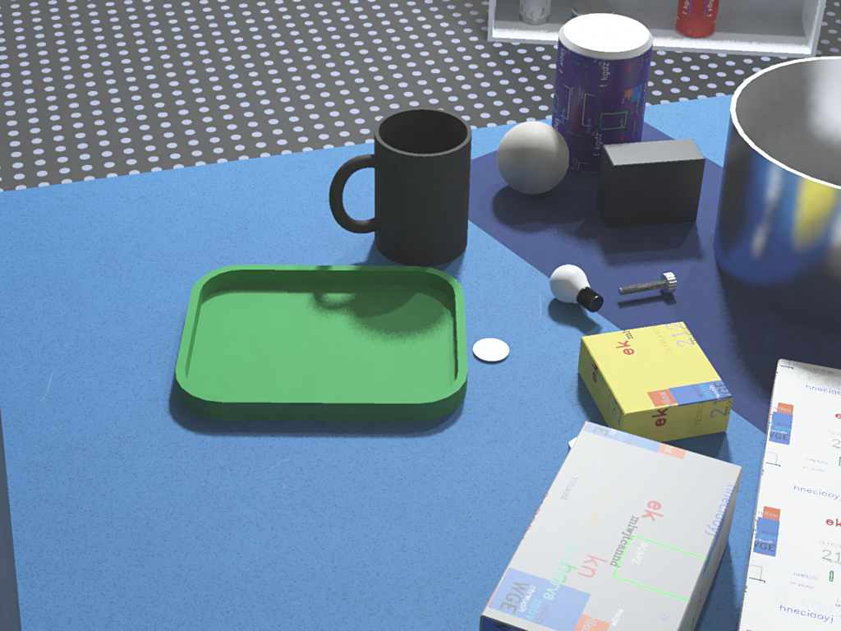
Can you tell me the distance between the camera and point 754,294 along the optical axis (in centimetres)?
104.4

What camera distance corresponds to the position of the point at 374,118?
2657 mm

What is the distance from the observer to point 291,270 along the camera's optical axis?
1044mm

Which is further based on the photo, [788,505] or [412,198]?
[412,198]

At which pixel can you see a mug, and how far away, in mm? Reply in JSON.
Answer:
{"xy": [414, 186], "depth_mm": 1034}

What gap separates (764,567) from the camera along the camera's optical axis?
0.81 m

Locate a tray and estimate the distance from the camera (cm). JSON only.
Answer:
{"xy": [323, 343], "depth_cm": 99.5}

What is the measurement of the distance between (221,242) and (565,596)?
463mm

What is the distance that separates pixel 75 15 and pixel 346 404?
7.402 ft

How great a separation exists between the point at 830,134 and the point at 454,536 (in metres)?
0.49

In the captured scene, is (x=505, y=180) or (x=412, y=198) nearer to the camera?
(x=412, y=198)

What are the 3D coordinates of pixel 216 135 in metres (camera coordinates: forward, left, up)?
(2.601, 0.363, 0.321)

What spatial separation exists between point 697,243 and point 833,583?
1.200ft

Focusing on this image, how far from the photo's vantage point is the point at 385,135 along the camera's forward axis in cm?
106.8

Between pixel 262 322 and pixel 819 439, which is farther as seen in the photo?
pixel 262 322

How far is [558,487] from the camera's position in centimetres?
80.7

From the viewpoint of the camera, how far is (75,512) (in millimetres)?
867

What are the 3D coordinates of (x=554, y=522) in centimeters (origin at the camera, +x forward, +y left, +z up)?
(78.5, -7.2, -11.1)

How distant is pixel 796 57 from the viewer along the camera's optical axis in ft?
9.44
